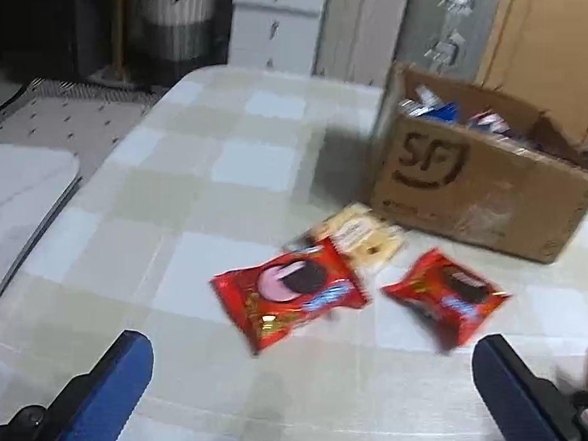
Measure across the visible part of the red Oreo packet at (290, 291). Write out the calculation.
Real span: about 9.3 cm
Opposite edges: (230, 317), (350, 266)
Span in the image = sqrt((350 - 230)^2 + (317 - 266)^2) = 130 px
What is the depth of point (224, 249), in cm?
30.2
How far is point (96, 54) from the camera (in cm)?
151.8
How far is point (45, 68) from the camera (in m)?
1.46
